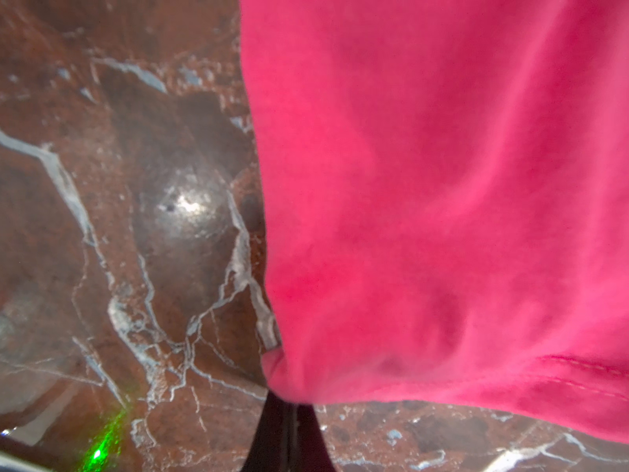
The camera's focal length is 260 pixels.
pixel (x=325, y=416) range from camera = 10.4 cm
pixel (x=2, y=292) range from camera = 7.2 cm
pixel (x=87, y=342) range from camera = 8.2 cm
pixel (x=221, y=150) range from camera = 6.5 cm
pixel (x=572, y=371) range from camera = 10.0 cm
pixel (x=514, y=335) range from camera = 8.6 cm
